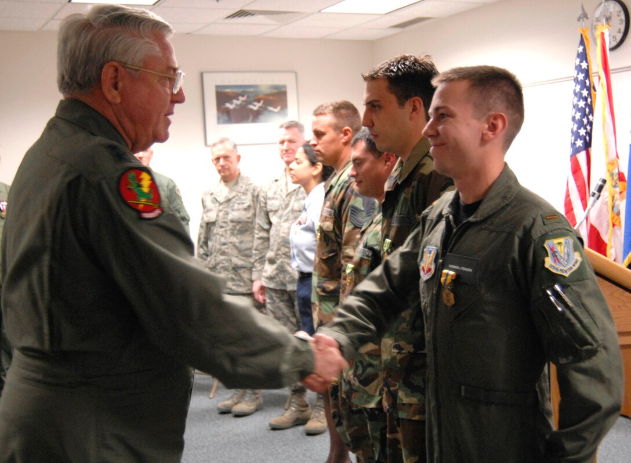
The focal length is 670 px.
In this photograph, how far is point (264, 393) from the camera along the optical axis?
16.2 ft

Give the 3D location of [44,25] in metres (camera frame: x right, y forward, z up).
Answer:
(-2.48, 6.13, 1.88)

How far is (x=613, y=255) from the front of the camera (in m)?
4.41

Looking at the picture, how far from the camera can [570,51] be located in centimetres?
536

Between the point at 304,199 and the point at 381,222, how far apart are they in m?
2.13

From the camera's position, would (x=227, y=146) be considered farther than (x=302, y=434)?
Yes

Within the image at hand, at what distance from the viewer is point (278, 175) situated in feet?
15.4

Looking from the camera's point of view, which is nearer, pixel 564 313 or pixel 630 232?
pixel 564 313

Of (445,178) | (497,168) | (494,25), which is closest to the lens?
(497,168)

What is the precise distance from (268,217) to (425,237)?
9.56ft

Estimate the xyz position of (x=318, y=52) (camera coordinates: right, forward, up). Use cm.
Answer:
(4, 769, 205)

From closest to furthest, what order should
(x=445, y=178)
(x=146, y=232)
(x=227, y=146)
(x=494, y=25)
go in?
1. (x=146, y=232)
2. (x=445, y=178)
3. (x=227, y=146)
4. (x=494, y=25)

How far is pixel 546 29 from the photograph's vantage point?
5.56 metres

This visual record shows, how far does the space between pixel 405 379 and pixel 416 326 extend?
6.2 inches

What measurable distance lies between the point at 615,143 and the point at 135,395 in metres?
4.05

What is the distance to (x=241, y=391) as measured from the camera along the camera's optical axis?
15.2 feet

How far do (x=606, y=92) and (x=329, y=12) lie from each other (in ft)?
9.01

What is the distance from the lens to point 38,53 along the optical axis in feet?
21.1

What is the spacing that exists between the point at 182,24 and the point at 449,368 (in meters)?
5.61

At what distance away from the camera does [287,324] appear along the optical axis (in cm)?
445

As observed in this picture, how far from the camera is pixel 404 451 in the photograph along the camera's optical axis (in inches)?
76.9

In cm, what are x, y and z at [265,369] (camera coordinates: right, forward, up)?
(-11, 150, -31)

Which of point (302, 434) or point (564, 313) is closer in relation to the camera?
point (564, 313)
